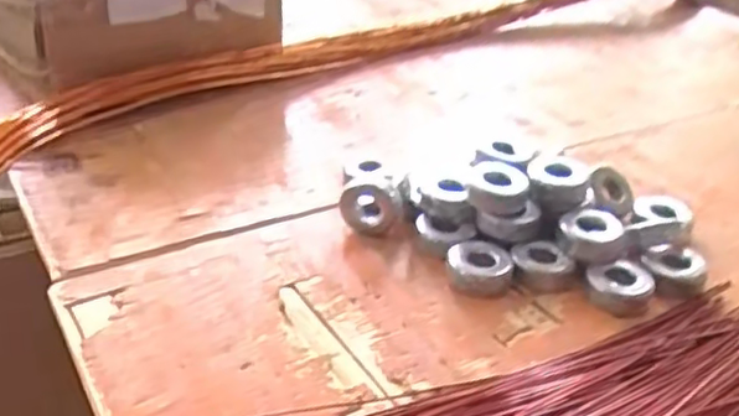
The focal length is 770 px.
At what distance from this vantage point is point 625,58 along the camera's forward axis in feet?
3.56

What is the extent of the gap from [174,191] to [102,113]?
0.16m

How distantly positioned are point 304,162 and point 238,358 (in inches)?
11.17

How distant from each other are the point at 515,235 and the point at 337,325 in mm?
170

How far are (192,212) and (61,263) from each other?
122mm

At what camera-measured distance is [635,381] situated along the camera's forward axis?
20.33 inches

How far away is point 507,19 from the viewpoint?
1.18 metres

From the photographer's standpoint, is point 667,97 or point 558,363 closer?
point 558,363

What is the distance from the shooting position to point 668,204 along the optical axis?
2.292ft

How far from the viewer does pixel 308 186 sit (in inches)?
29.31

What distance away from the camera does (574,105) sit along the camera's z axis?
96.2 cm

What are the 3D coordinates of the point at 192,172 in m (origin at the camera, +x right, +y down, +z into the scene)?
(-0.180, -0.036, 0.783)

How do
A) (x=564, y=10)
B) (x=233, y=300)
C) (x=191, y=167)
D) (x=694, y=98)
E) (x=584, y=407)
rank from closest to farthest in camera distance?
(x=584, y=407) → (x=233, y=300) → (x=191, y=167) → (x=694, y=98) → (x=564, y=10)

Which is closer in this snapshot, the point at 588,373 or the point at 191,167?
the point at 588,373

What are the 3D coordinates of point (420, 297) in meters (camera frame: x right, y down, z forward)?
(0.040, 0.070, 0.600)

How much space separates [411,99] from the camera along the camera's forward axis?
3.060ft

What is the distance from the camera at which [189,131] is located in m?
0.84

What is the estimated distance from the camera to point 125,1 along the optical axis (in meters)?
0.85

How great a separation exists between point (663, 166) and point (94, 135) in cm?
60.0

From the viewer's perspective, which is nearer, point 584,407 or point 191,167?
point 584,407

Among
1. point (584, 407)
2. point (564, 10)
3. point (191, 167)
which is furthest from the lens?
point (564, 10)

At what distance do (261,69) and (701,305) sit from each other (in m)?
0.57

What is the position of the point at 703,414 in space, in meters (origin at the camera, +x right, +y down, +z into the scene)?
(0.213, 0.132, 0.491)
